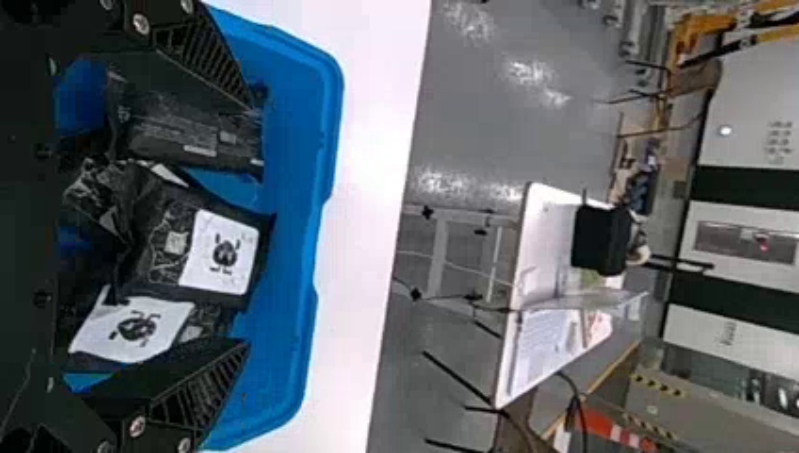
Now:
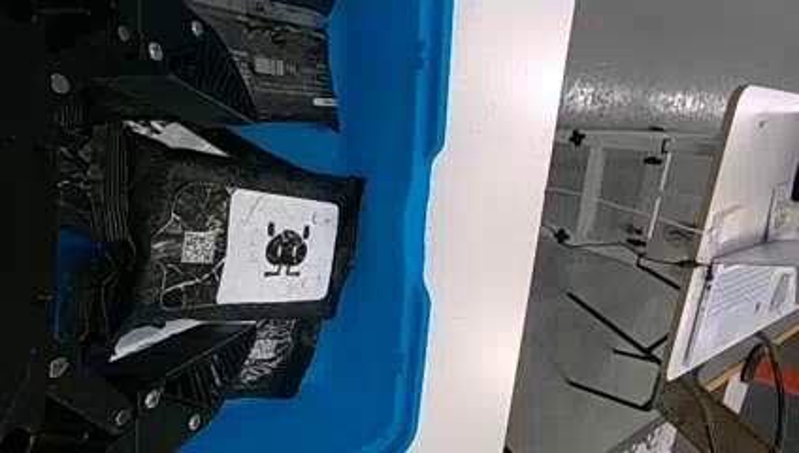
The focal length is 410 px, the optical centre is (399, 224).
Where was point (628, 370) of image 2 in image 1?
[474, 422]
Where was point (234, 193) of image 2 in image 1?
[198, 211]
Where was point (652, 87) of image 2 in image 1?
[485, 179]
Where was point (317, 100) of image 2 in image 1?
[253, 160]
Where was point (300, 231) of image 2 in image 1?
[234, 243]
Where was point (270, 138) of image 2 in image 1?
[212, 182]
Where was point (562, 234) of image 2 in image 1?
[416, 293]
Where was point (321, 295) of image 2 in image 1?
[242, 291]
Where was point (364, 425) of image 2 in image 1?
[263, 398]
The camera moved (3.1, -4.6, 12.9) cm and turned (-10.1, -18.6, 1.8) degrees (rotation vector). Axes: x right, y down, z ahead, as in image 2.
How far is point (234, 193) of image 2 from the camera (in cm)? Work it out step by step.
Same point in image 1: (198, 211)
Lens distortion: small
With the camera's turn undone = (198, 211) rotated by (10.1, 18.6, -1.8) degrees = (342, 146)
Disparity in x = 342 − 234 = 108 px
Pixels from centre = 342 − 399 = -57 px
Depth = (focal length × move right − pixels from centre × move ahead) ÷ disparity = (410 × 3.1 − (-57) × 12.9) ÷ 108 = (1271 − (-735.3)) ÷ 108 = 2006.3 ÷ 108 = 18.6 cm
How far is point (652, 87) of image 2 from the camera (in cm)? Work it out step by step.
Same point in image 1: (485, 179)
Lens distortion: small
With the camera's turn undone = (485, 179) rotated by (10.1, 18.6, -1.8) degrees = (644, 86)
Disparity in x = 644 − 652 = -8 px, too small to triangulate
Depth ≈ 181.3 cm
